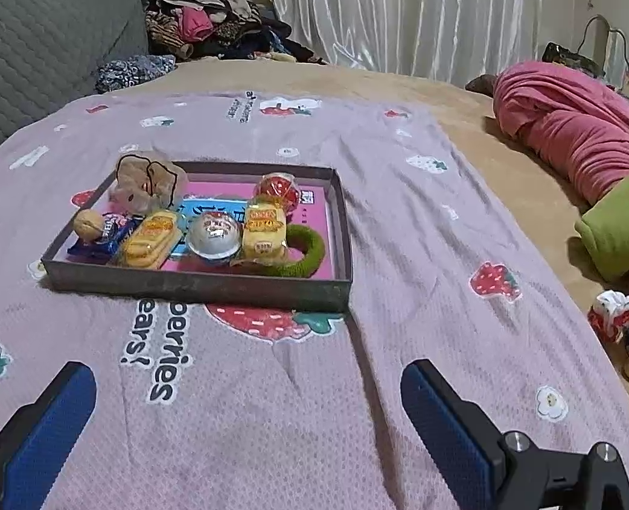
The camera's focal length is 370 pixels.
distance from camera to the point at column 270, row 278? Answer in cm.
31.0 cm

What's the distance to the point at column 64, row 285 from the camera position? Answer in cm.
30.8 cm

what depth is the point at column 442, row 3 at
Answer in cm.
214.7 cm

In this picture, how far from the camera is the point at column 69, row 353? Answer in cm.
24.8 cm

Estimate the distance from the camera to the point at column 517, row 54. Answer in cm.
239.1 cm

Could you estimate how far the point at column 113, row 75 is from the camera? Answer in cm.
106.9 cm

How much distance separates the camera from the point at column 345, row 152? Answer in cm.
59.0 cm

